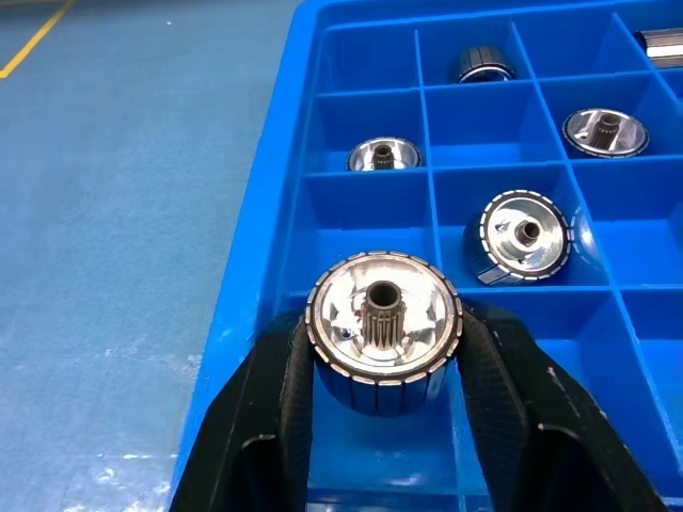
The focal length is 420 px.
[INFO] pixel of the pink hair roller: No pink hair roller in view
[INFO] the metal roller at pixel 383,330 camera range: 92 mm
